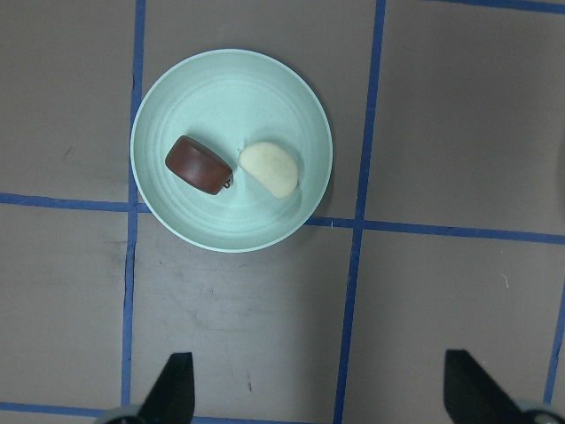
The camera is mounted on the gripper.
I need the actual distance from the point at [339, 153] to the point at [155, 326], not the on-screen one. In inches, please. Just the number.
11.0
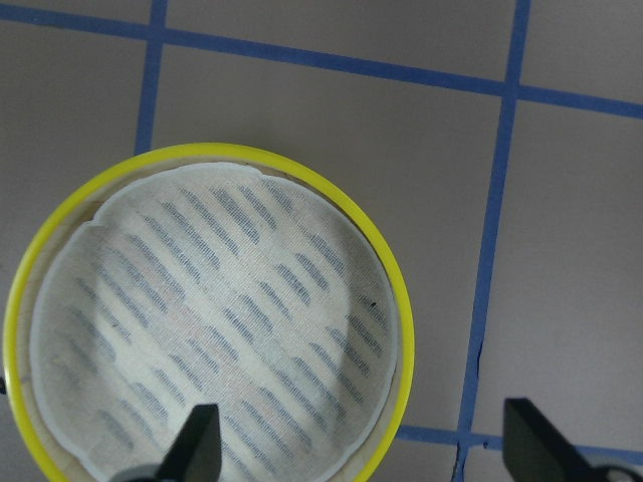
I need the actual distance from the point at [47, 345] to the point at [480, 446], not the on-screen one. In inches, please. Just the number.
11.1
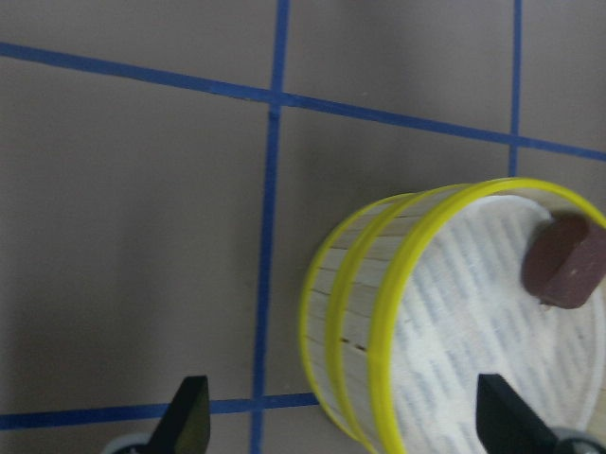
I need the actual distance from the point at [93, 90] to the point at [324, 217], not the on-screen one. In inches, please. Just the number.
7.6
